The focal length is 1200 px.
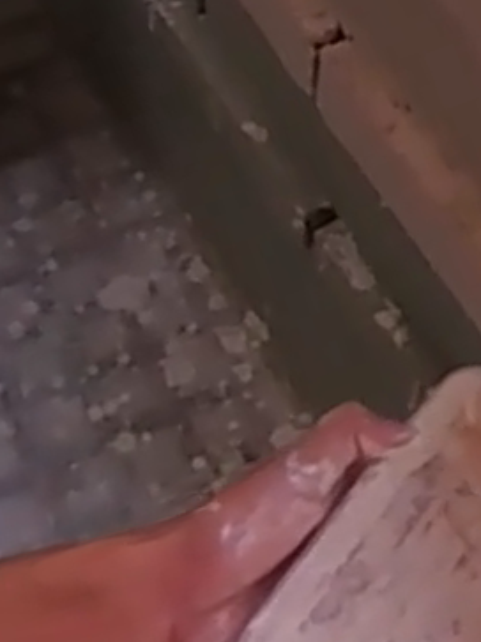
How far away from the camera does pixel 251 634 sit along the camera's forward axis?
46.3cm

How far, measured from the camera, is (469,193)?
0.92 meters

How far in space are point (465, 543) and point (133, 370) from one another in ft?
4.06

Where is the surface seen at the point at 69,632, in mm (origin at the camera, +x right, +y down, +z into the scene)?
(-63, 116, 469)

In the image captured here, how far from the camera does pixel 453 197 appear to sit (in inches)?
36.24

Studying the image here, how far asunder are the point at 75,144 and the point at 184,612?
4.939ft

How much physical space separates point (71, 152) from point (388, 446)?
1.49m

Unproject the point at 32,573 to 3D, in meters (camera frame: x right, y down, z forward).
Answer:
(-0.077, 0.094, 0.468)

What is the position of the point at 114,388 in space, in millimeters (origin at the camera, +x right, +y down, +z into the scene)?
(-175, 93, 1721)

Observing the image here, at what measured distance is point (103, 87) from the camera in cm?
189.3

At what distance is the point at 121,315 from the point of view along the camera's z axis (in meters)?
1.78

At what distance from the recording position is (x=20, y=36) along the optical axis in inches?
72.14

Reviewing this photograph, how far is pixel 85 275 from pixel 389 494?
1.32 metres

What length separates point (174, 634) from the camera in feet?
1.55

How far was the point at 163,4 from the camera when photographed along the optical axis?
1371mm

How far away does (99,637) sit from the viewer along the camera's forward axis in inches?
18.54
